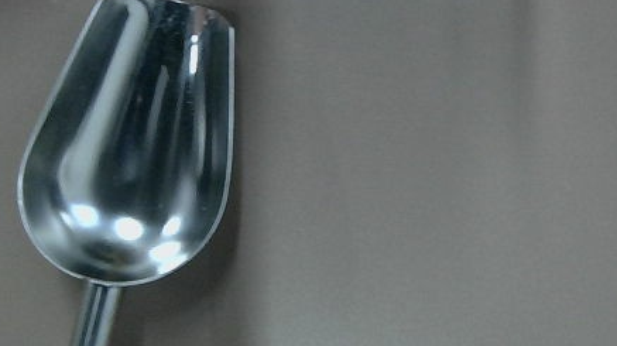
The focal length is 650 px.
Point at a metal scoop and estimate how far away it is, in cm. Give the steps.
Pixel: (126, 165)
Opposite edges: (17, 197), (174, 270)
Size in pixels = √((174 − 17)² + (270 − 197)²) = 173 px
True size ≈ 7.9 cm
Distance from the camera = focal length × true size / size in pixels = 650 × 7.9 / 173 = 29.7 cm
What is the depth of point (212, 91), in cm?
32.8
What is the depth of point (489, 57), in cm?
33.9
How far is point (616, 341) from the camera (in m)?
0.339
